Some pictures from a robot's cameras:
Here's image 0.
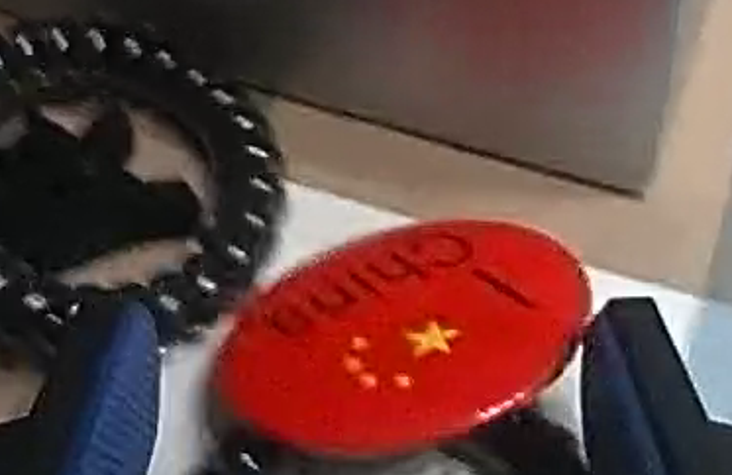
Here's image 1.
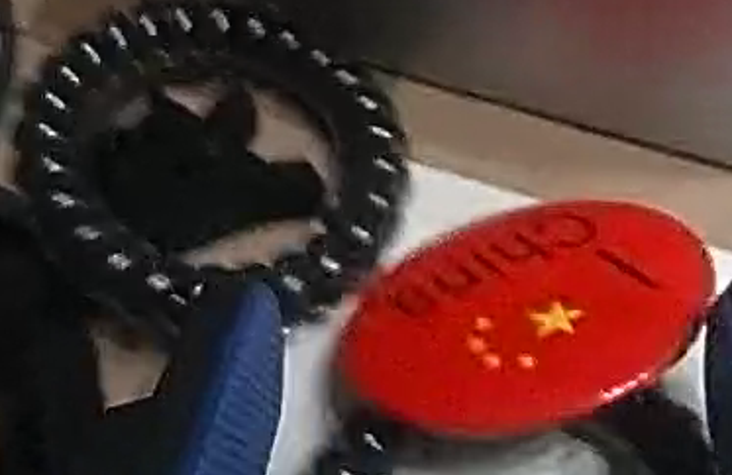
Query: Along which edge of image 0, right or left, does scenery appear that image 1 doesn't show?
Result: right
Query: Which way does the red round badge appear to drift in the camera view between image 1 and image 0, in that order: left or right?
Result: left
